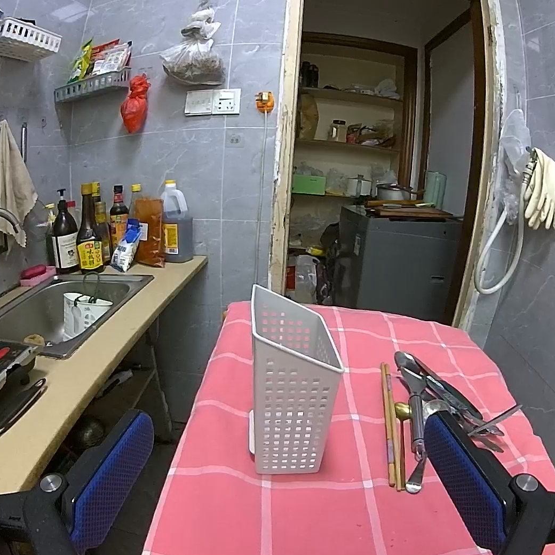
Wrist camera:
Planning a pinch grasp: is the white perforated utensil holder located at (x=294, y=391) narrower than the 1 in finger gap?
no
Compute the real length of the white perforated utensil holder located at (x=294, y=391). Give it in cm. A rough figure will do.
I'd put the white perforated utensil holder located at (x=294, y=391) at 18 cm.
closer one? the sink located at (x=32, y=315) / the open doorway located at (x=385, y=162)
The sink is nearer the lens.
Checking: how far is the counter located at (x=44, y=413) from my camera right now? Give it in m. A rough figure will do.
The counter located at (x=44, y=413) sits about 0.34 m away.
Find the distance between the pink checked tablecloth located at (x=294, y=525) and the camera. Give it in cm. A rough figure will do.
Estimated at 26 cm.
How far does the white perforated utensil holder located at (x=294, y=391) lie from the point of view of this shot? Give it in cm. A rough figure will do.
I'd say 27 cm.
